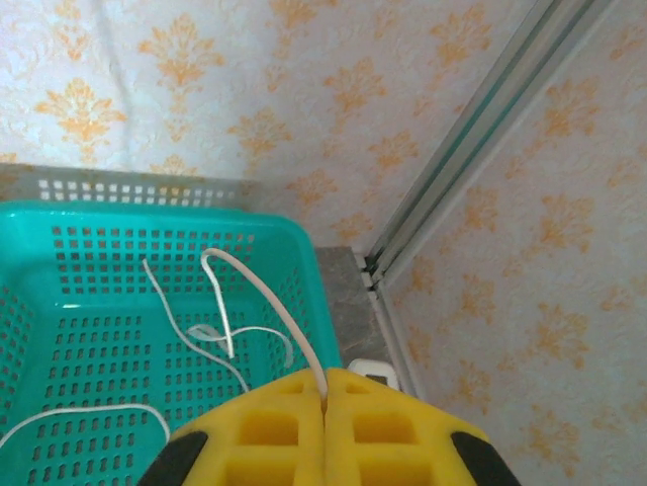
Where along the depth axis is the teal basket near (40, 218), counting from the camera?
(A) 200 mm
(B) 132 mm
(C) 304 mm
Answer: C
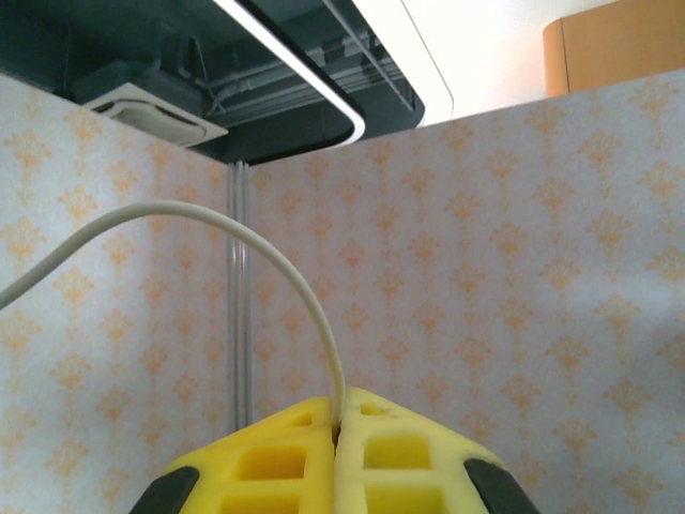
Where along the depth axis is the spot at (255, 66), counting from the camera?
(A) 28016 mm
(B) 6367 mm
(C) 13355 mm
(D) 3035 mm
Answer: D
